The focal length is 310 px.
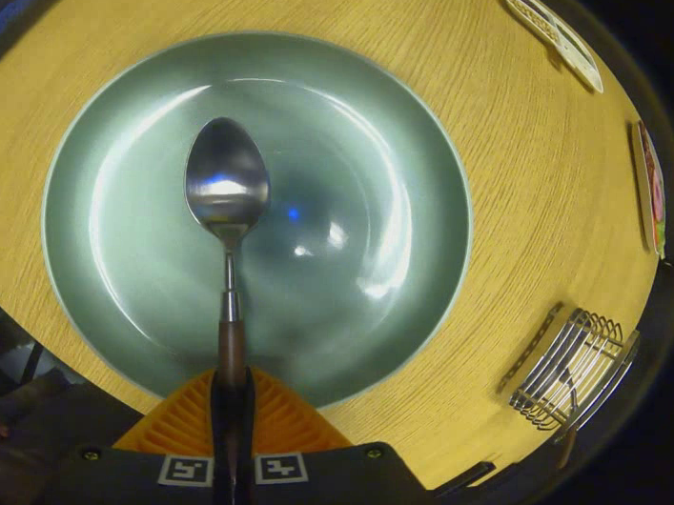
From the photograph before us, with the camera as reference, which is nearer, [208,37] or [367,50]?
[208,37]

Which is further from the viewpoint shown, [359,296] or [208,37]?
[359,296]

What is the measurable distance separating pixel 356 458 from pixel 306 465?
0.014m

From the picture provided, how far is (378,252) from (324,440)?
0.103 m

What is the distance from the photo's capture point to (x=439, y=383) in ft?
0.630

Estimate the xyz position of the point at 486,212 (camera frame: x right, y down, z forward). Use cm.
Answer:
(9.7, -2.7, 18.1)

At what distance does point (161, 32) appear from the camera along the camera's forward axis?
120mm

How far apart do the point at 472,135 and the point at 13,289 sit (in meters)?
0.319

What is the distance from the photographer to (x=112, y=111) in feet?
0.334

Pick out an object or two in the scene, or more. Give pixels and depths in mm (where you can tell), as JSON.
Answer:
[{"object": "green plate", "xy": [380, 296], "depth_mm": 159}, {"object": "spoon", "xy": [228, 181], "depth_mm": 119}, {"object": "wire cutlery holder", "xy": [572, 368]}]

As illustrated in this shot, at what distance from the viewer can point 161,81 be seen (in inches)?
4.28

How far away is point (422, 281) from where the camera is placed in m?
0.157

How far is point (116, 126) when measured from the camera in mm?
108

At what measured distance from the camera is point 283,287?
0.493 ft

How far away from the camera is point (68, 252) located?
10.7 cm

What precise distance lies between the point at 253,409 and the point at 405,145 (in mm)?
152

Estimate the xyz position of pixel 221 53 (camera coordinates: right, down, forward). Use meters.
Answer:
(-0.045, -0.109, 0.113)
